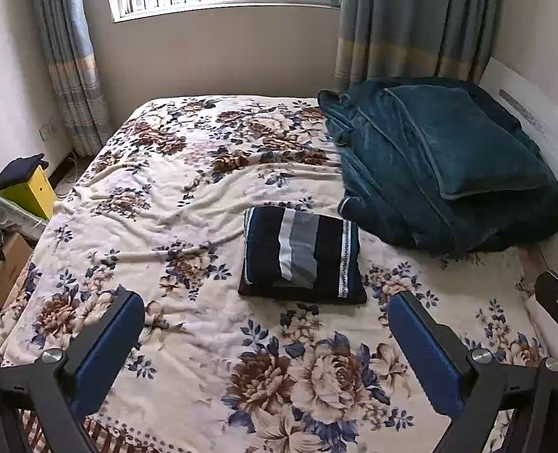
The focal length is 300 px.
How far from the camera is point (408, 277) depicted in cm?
76.5

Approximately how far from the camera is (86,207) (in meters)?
0.876

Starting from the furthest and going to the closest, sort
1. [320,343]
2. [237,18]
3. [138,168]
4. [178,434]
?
[237,18] > [138,168] > [320,343] > [178,434]

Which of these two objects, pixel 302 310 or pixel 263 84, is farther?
pixel 263 84

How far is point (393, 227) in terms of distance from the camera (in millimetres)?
819

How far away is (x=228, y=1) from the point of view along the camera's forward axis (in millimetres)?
1342

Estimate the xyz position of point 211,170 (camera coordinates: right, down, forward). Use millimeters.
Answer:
(-238, -195, 1010)

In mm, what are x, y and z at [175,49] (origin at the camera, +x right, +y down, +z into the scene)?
(-625, -1074, 1497)

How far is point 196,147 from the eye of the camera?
1104 mm

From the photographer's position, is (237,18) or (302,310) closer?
(302,310)

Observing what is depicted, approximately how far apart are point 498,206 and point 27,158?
2.176 meters

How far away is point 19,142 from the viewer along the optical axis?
1.331 meters

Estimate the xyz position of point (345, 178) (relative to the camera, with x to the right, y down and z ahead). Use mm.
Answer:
(229, -161, 992)

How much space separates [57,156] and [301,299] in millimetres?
2017

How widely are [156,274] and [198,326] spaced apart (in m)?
0.190

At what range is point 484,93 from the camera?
1.038 metres

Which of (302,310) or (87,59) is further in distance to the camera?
(87,59)

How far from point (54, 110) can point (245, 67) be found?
1421mm

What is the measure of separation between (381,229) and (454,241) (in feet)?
0.732

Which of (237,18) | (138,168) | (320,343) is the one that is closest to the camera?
(320,343)

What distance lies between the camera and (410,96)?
3.389 feet

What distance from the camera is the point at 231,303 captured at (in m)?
0.696

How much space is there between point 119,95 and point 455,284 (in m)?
2.191
